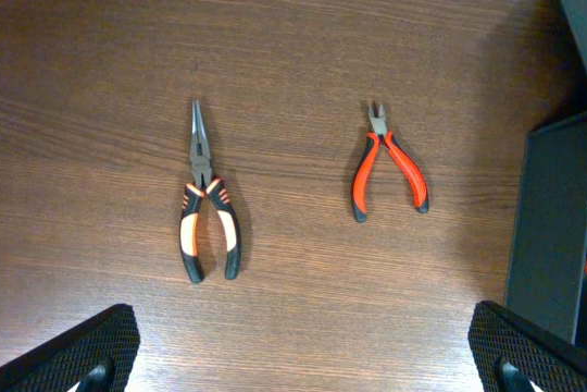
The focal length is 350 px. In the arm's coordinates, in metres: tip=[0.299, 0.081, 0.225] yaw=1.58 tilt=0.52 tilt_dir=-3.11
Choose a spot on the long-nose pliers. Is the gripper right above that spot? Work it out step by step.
Long-nose pliers: at (210, 186)
Where the gripper would land: (307, 248)
Offset right in the image ~ -0.087 m
Offset up in the image ~ 0.055 m
Image right, in the arm's axes = (cos(yaw), sin(yaw)) = (cos(1.58), sin(1.58)) = (-0.009, 1.000)
Image up, in the arm's axes = (-sin(yaw), cos(yaw)) = (-1.000, -0.009)
Move = offset right * image right + offset up * image up = -0.087 * (-0.009, 1.000) + 0.055 * (-1.000, -0.009) = (-0.054, -0.087) m
Goal = tip + move = (0.299, 0.081) + (-0.054, -0.087) = (0.245, -0.006) m
Distance to move = sqrt((-0.054)**2 + (-0.087)**2) = 0.102 m
Lined up (within 0.02 m)? 0.102 >= 0.02, so no
